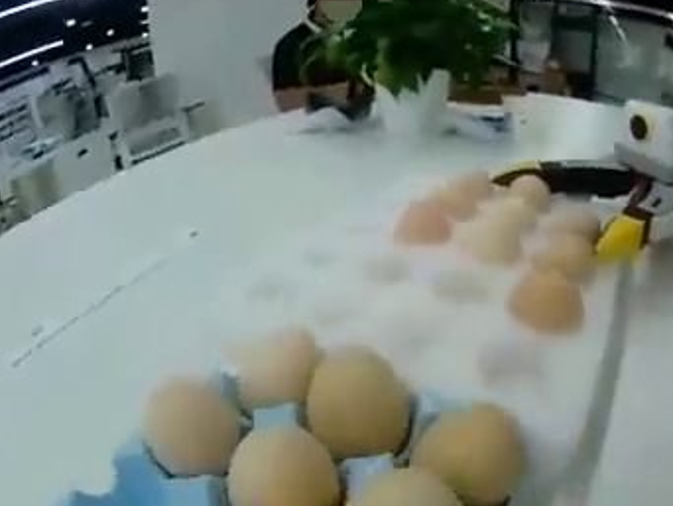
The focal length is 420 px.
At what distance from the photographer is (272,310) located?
23.0 centimetres

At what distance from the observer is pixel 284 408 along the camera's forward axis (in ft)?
0.53

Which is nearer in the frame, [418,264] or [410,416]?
[410,416]

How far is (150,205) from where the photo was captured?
1.756 ft

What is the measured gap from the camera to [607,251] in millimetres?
244

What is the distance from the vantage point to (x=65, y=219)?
22.52 inches

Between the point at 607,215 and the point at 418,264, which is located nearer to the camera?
the point at 418,264

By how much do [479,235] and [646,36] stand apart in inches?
235.22

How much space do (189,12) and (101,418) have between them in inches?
142.96

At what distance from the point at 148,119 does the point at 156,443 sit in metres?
2.83

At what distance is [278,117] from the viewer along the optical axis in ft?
3.44

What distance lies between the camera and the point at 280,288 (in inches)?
9.83

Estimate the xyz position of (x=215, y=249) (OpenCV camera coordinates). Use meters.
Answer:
(-0.114, -0.006, 0.383)

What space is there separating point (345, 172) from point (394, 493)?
1.549ft

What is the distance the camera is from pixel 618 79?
4179 millimetres

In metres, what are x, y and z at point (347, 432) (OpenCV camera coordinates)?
(0.003, 0.066, 0.144)

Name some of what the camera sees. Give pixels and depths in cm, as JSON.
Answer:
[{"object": "white tray", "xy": [396, 268], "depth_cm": 25.8}]

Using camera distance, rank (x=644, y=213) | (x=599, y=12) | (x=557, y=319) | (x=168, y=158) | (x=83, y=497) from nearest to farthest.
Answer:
(x=83, y=497)
(x=557, y=319)
(x=644, y=213)
(x=168, y=158)
(x=599, y=12)
